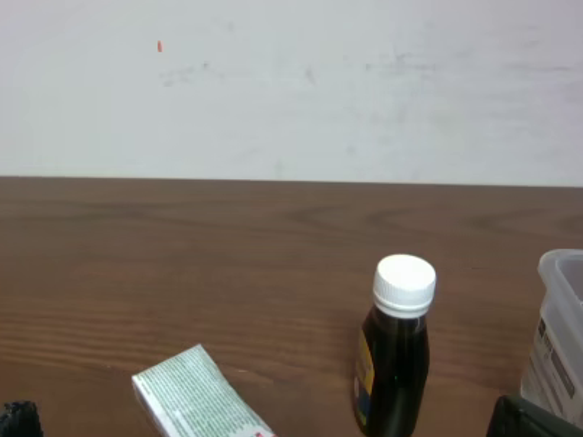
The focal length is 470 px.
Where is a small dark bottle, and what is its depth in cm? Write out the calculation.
Location: (392, 353)
Opposite edges: (359, 344), (428, 354)
Span in the image = √((428 - 359)² + (354 - 344)²) = 70 px
Real span ≈ 3.6 cm
Depth = focal length × real span / span in the image = 470 × 3.6 / 70 = 24.2 cm
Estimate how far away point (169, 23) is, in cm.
52.3
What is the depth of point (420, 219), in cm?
51.0
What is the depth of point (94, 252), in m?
0.474
